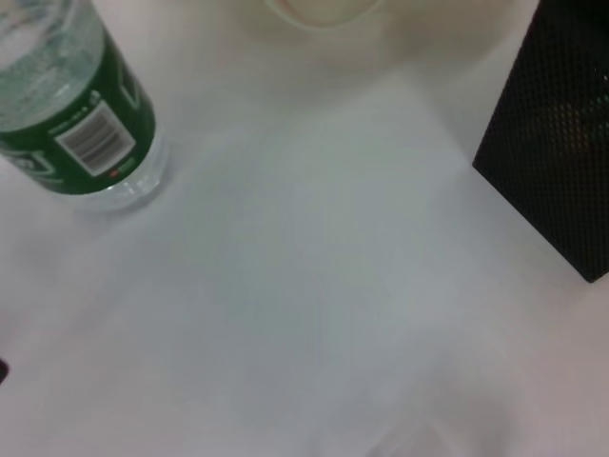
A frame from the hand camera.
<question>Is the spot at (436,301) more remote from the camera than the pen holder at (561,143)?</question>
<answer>yes</answer>
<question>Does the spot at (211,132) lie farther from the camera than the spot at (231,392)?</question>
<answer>yes</answer>
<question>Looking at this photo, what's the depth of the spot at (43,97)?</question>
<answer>approx. 0.189 m</answer>
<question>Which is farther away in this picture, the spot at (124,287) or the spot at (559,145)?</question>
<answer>the spot at (124,287)</answer>
